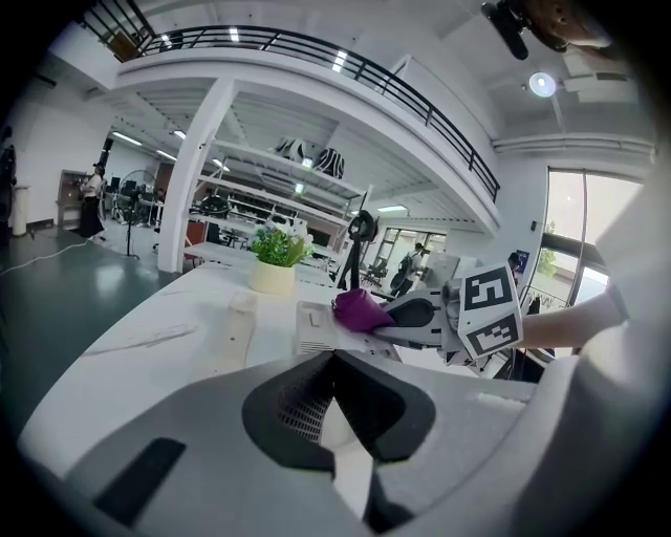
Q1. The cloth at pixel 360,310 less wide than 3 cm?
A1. no

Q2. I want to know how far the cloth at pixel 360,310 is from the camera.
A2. roughly 22.9 cm

